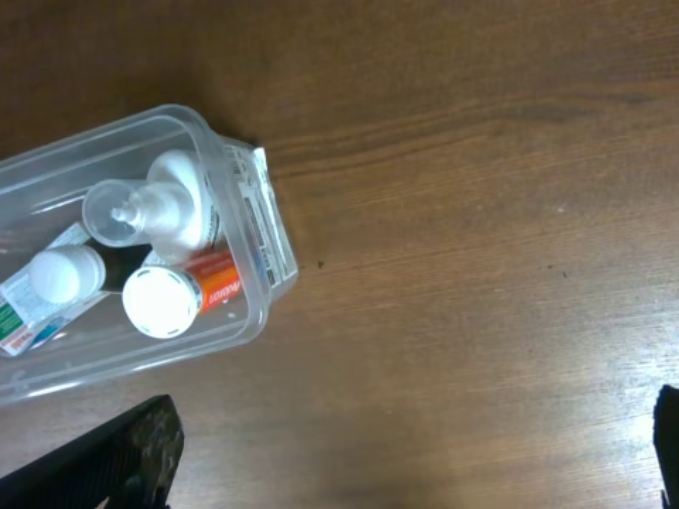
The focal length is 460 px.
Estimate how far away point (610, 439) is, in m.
0.339
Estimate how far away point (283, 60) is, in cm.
32.4
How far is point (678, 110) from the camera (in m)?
0.300
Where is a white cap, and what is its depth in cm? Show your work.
Position in the image: (68, 266)
Endpoints: (61, 246), (73, 300)
Size in the image = √((73 - 61)² + (300 - 246)²) = 55 px
Physical size ≈ 2.9 cm
Depth = focal length × physical size / size in the image = 460 × 2.9 / 55 = 24.3 cm
